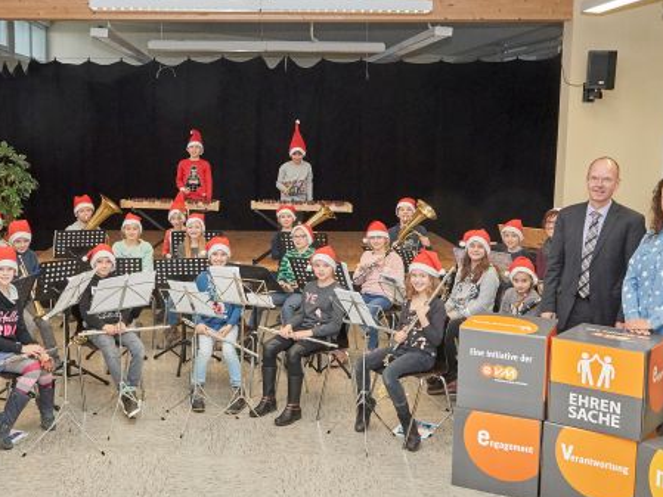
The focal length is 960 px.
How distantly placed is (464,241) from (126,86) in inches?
364

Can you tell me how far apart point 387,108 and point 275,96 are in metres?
1.83

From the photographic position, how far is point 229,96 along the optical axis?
15.7 meters

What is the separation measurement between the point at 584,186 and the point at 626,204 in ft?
1.73

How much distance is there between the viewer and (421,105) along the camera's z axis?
1568 cm

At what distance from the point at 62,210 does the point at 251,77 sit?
12.3ft

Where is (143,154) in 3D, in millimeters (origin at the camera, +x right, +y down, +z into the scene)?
(-3088, -1562, 15597)

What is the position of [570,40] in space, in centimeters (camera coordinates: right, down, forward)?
(277, -243, 1164)

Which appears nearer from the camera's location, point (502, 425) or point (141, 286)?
point (502, 425)

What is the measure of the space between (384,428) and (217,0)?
16.0 feet

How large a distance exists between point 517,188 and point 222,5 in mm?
6883

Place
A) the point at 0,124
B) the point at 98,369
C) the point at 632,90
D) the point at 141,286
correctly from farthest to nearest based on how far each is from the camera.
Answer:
the point at 0,124 > the point at 632,90 > the point at 98,369 > the point at 141,286

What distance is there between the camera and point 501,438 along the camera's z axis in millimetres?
5660

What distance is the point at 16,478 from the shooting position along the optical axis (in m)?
5.66

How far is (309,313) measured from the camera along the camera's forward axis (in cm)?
718

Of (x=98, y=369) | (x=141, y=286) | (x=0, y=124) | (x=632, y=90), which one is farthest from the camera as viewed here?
(x=0, y=124)

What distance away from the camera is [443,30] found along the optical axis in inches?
466

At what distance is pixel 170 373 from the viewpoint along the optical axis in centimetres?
817

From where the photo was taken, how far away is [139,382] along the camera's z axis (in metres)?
7.13

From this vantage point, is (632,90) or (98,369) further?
(632,90)

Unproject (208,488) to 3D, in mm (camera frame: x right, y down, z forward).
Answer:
(-730, 1439, 5634)

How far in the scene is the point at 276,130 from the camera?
623 inches

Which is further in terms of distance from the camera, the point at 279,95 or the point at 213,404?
the point at 279,95
